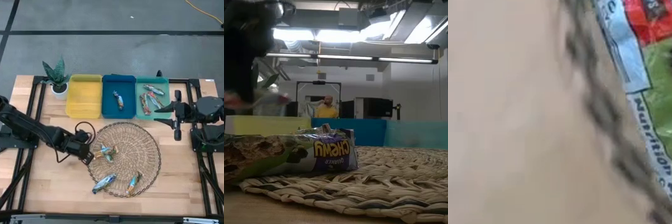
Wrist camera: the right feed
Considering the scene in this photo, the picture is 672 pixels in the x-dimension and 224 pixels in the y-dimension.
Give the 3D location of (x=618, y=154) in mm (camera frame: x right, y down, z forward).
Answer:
(24, 17, 168)

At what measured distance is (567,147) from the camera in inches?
6.71

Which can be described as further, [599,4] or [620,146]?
[620,146]

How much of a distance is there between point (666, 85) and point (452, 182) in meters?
0.11

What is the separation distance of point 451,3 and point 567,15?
43 mm

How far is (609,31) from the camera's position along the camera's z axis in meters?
0.09

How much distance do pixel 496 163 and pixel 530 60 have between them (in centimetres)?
4.2

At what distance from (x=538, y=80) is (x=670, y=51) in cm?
10.0

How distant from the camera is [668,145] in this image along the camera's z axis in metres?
0.08

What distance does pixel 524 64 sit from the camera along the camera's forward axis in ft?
0.57

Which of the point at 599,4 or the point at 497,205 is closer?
the point at 599,4

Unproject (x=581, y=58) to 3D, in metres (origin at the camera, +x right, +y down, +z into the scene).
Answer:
(0.010, -0.022, 0.173)

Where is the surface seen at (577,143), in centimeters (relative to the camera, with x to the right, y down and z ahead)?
(0.7, 1.3, 17.0)

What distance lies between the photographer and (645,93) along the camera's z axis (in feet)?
0.27

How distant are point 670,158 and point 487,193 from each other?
103mm

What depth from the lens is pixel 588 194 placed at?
0.17 m

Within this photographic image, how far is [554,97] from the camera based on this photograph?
0.566 feet

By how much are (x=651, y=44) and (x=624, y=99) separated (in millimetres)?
92

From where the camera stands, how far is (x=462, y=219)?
0.17 m

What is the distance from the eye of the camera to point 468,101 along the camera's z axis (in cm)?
17.2

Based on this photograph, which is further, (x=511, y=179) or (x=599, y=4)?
(x=511, y=179)
